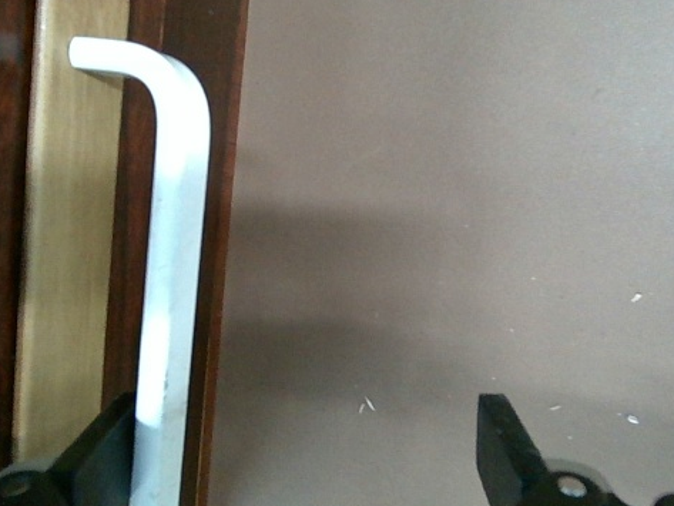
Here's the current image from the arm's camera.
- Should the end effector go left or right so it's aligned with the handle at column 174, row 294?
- left
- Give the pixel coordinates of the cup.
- no cup visible
